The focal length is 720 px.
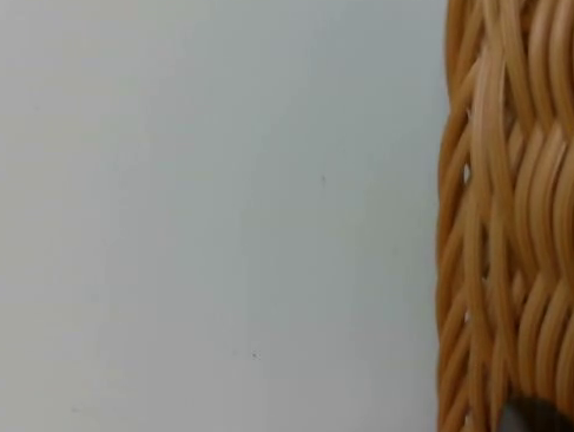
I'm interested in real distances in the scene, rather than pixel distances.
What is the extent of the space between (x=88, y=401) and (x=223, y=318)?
0.154 ft

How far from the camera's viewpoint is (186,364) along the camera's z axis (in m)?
0.227

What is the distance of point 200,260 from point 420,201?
0.085 m

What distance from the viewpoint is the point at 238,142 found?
0.233 m

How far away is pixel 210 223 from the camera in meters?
0.229

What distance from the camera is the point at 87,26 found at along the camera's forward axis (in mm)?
214

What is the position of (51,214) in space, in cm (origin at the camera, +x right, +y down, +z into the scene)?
(-6.7, 0.0, 21.0)

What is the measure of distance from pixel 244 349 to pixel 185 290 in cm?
2.8

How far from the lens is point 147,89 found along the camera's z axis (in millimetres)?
221

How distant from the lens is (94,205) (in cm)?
21.5

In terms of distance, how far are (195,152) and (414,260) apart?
0.089 metres

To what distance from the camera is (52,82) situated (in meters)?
0.210

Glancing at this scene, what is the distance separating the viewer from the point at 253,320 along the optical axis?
0.773 feet

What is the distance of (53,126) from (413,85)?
0.123 meters

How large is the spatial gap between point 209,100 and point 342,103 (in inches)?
1.86

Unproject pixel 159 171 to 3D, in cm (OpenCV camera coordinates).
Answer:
(-3.9, -1.3, 22.3)

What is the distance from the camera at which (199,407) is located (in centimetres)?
22.9

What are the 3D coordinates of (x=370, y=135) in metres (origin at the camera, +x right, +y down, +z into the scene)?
(0.029, -0.028, 0.252)
